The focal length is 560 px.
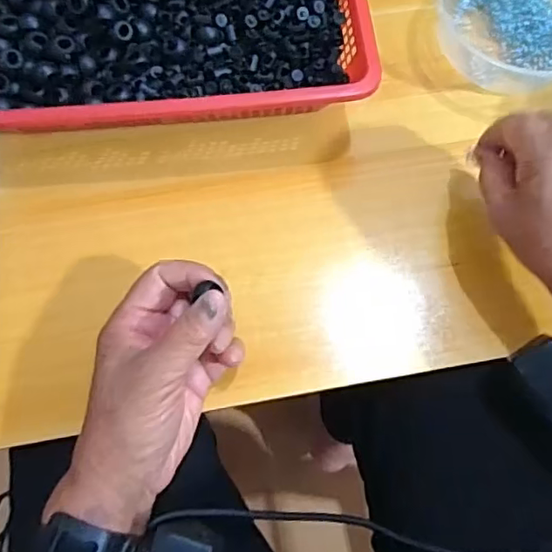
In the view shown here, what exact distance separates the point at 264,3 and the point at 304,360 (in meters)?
0.262

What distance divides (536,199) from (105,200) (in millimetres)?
290

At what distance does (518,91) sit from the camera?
43.2 centimetres

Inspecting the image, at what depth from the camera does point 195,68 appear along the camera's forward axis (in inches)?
15.59

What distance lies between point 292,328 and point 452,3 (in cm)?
30.9

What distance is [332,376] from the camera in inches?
15.31

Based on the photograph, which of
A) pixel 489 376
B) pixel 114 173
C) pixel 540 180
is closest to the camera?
pixel 540 180

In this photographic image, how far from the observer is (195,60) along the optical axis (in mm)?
396

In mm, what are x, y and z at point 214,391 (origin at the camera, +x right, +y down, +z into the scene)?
(-39, 72, 372)

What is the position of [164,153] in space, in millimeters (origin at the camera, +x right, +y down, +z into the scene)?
(-86, -96, 427)

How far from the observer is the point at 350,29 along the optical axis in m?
0.387

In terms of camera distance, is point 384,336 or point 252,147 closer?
point 384,336

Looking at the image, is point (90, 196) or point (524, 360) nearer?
point (524, 360)

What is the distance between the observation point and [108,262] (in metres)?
0.396

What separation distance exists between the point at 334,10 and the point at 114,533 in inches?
13.96

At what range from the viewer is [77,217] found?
0.404 m

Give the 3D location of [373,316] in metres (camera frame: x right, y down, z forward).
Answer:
(0.067, 0.026, 0.390)

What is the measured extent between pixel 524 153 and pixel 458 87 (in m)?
0.146

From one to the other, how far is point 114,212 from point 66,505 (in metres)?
0.194

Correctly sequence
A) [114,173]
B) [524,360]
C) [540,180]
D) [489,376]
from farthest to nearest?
[114,173] > [489,376] > [524,360] > [540,180]

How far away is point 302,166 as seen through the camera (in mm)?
424

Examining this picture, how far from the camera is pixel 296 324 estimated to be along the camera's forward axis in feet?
1.283

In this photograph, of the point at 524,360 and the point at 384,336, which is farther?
the point at 384,336
